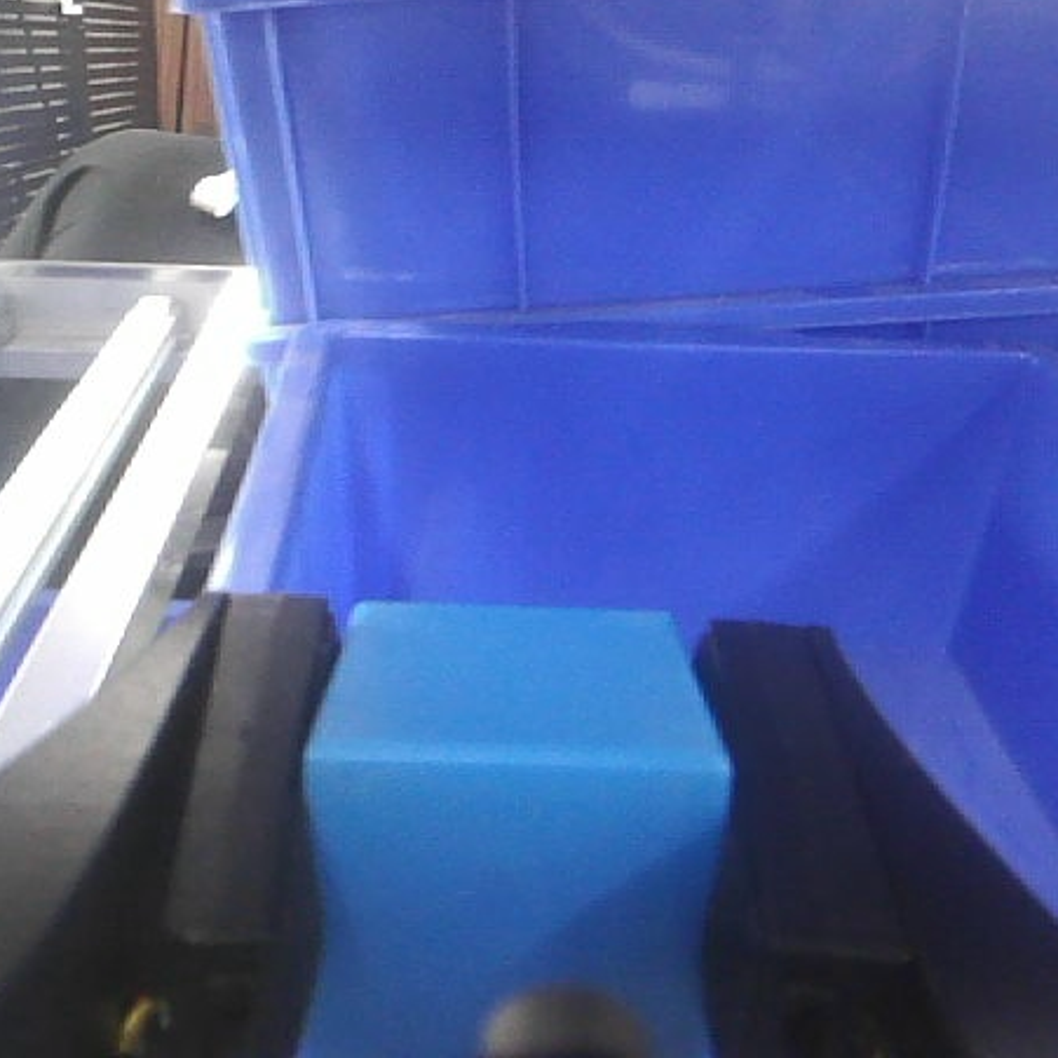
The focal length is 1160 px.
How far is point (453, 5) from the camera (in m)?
0.472
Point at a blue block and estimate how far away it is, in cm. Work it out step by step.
Position in the image: (517, 765)
Edge pixels: (314, 830), (720, 833)
Size in pixels = sqrt((720 - 314)**2 + (833 - 830)**2) = 406 px
Actual size ~ 3.2 cm
Distance = focal length * actual size / size in pixels = 1160 * 3.2 / 406 = 9.1 cm
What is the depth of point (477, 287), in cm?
53.5
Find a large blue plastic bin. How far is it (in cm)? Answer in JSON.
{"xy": [479, 120], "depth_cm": 49.6}
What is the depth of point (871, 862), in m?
0.082
